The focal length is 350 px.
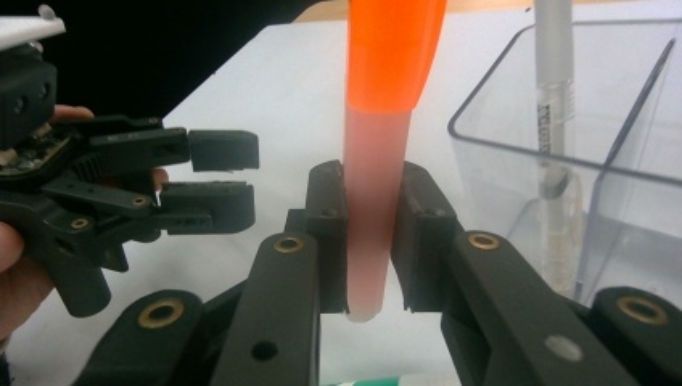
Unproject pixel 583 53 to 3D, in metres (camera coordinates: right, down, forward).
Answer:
(0.084, -0.048, 0.120)

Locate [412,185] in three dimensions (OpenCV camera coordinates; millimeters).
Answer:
(19, -2, 90)

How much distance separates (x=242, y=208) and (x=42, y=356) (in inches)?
9.14

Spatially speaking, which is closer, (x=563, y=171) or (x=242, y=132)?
(x=563, y=171)

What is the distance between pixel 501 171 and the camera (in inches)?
4.14

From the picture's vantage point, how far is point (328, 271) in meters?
0.079

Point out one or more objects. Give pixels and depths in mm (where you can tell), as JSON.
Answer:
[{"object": "clear plastic holder", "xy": [562, 161]}, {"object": "orange cap", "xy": [393, 58], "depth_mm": 67}, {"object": "grey pen", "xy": [555, 89], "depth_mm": 120}]

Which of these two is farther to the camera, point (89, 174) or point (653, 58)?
point (89, 174)

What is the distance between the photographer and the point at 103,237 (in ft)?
0.461

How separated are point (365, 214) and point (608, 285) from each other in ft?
0.293

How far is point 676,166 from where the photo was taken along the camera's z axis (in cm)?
13.8

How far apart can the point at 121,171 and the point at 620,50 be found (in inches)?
9.15

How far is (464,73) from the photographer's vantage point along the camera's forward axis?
29.4cm

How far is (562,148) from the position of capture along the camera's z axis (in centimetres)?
12.8

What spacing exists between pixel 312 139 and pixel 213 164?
0.121 meters

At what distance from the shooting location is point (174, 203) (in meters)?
0.153

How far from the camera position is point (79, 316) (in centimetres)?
21.4

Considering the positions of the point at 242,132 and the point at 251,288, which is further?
the point at 242,132
